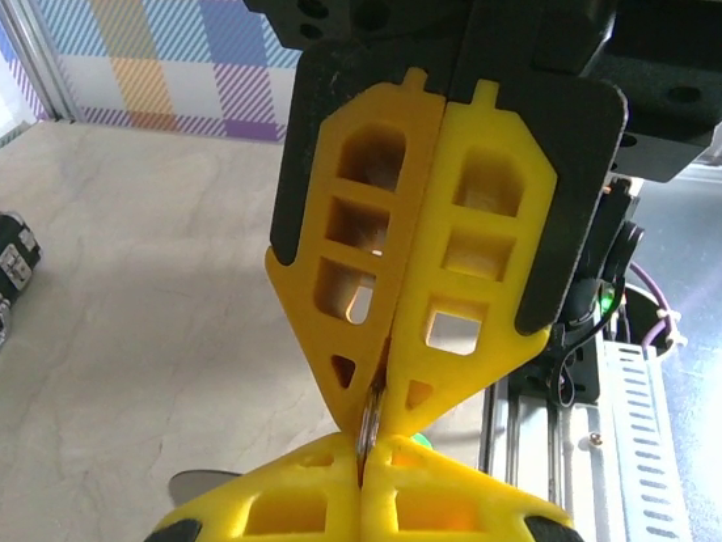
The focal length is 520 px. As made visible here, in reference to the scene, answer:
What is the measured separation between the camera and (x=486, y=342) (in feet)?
0.28

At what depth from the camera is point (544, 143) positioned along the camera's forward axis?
0.08 metres

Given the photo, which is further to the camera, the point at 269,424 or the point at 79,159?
the point at 79,159

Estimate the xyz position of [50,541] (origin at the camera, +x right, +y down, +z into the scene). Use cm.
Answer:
(-21.0, 18.3, 34.3)

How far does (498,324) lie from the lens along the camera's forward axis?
0.08 meters

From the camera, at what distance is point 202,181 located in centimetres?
65.8

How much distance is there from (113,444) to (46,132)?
58.4 cm

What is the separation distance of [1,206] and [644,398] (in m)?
0.73

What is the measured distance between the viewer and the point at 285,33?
0.11 meters

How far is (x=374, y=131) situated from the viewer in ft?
0.28

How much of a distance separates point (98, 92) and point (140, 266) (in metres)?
0.46

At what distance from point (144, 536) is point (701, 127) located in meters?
0.38

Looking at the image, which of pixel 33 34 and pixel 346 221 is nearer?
pixel 346 221

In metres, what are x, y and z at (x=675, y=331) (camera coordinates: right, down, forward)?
(0.277, 0.054, 0.452)

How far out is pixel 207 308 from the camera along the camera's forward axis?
1.625ft

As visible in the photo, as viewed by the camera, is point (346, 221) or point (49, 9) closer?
point (346, 221)

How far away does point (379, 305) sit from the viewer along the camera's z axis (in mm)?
88

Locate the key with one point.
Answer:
[419,441]
